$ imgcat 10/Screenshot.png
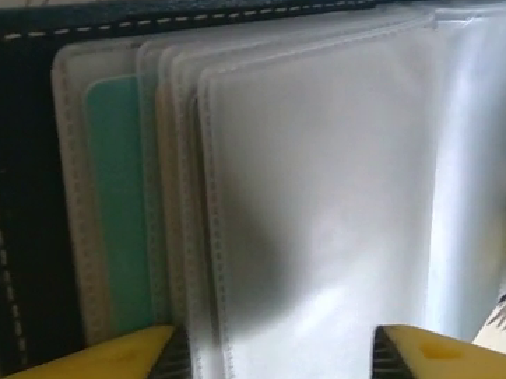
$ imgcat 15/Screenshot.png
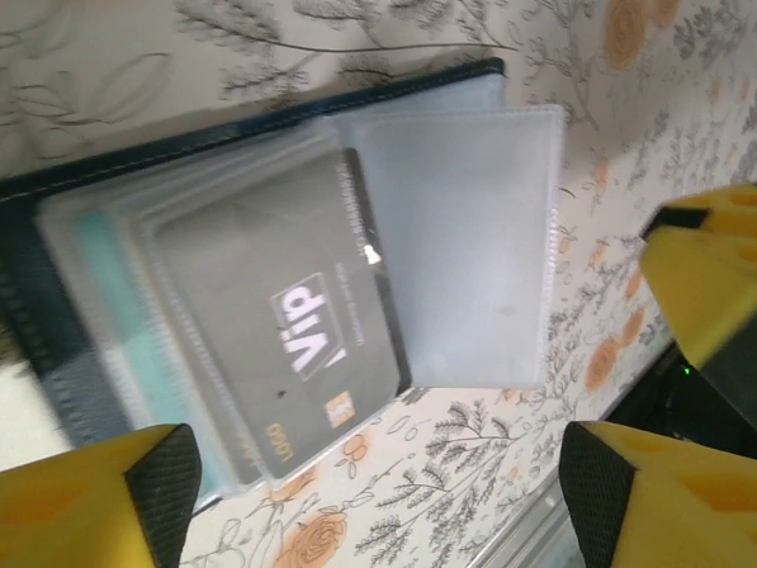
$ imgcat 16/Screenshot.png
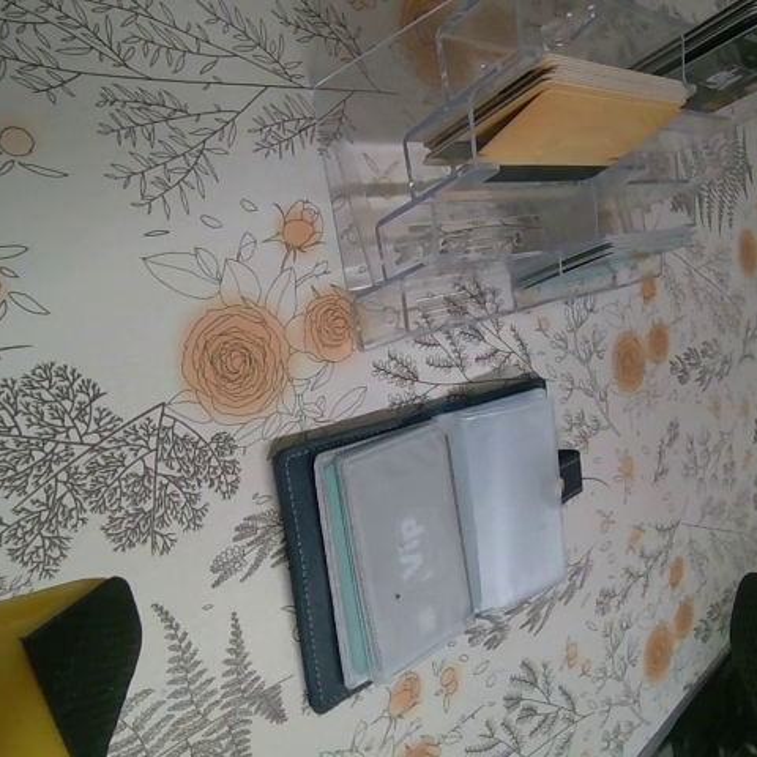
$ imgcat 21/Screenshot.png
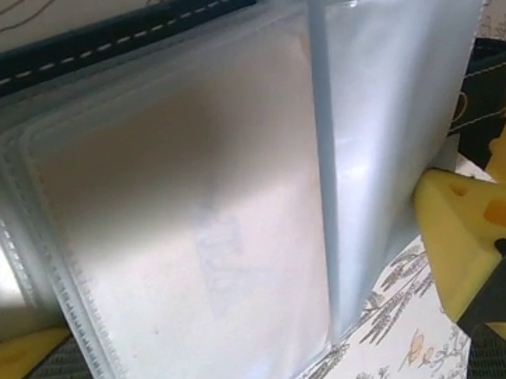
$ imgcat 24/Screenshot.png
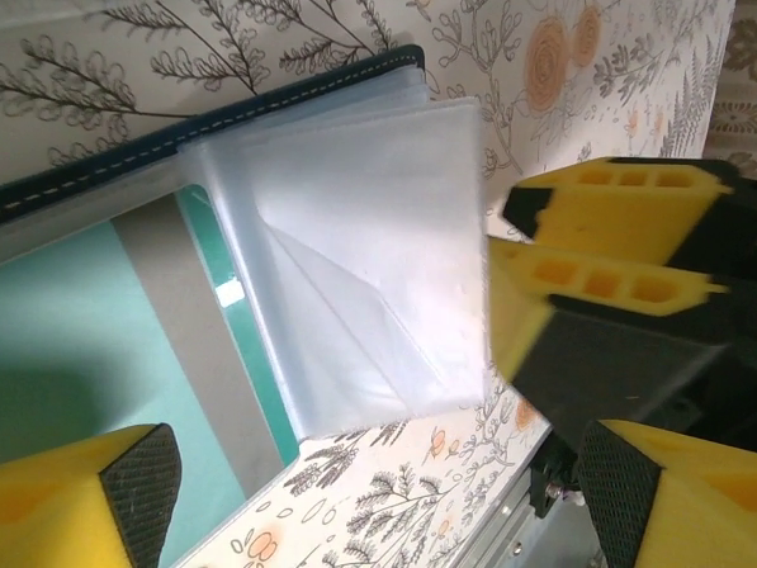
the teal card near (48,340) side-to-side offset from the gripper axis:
Left: 0.059m.
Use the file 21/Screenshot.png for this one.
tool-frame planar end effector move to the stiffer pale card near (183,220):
Left: 0.017m, up: 0.020m.
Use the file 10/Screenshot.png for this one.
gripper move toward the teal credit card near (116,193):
Left: 0.025m, up: 0.030m, forward: 0.001m.
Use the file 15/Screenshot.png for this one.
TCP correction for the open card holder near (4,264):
Left: 0.073m, up: 0.031m.
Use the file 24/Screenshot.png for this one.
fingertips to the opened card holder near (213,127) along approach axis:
0.041m.
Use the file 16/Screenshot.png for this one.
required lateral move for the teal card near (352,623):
Left.
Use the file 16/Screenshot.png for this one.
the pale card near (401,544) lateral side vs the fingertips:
Left.
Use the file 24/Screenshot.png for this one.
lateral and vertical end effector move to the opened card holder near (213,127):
Left: 0.036m, up: 0.052m.
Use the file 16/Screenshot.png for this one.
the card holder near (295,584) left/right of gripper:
Left.
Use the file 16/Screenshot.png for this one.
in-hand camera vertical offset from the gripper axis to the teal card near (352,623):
Down: 0.115m.
